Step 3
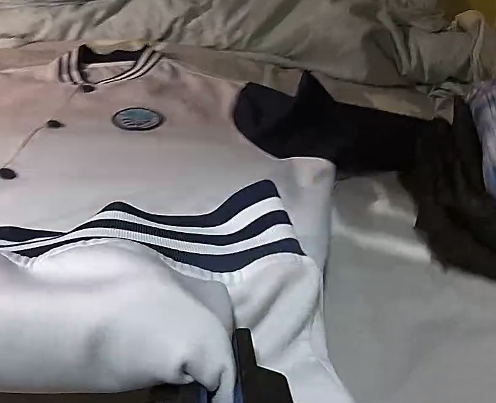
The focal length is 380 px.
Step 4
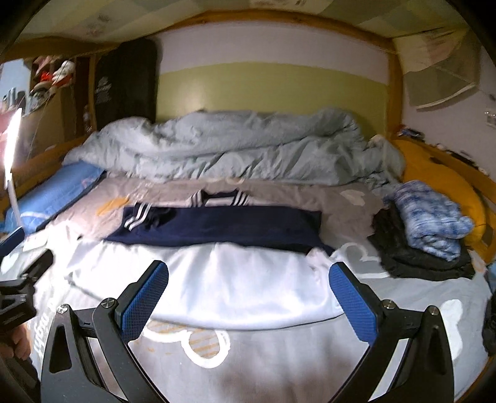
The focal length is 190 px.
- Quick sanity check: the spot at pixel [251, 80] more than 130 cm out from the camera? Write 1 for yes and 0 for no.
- 0
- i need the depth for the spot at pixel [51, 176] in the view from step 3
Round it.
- approximately 30 cm
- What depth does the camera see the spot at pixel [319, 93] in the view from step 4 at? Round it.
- approximately 89 cm
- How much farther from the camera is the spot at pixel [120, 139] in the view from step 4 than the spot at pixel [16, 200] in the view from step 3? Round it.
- 48 cm
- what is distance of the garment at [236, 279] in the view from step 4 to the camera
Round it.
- approximately 32 cm
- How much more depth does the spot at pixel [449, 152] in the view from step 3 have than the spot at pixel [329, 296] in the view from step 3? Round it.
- approximately 8 cm
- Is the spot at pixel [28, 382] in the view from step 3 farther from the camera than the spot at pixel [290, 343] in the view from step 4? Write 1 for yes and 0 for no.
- 0
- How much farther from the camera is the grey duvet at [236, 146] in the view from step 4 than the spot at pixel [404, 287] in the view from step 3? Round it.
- 44 cm
